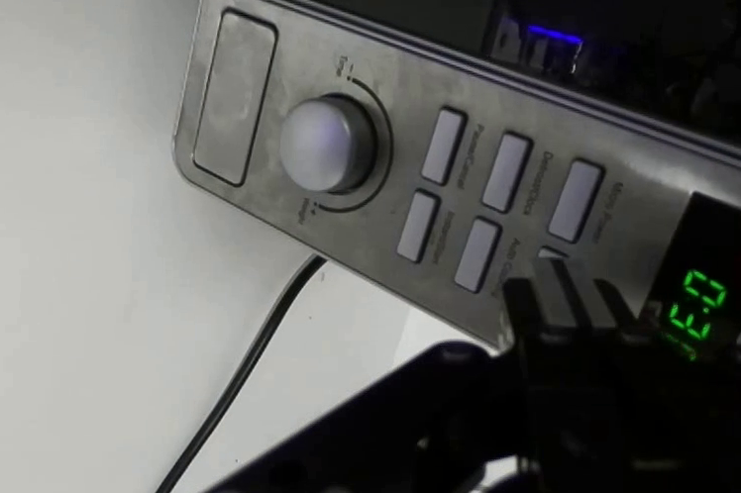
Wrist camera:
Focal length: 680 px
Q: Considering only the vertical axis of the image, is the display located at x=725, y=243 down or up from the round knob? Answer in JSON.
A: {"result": "down"}
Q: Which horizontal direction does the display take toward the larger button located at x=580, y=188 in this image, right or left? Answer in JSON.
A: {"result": "left"}
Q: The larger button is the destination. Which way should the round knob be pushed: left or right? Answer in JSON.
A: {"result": "right"}
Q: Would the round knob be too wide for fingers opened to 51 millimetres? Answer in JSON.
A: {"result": false}
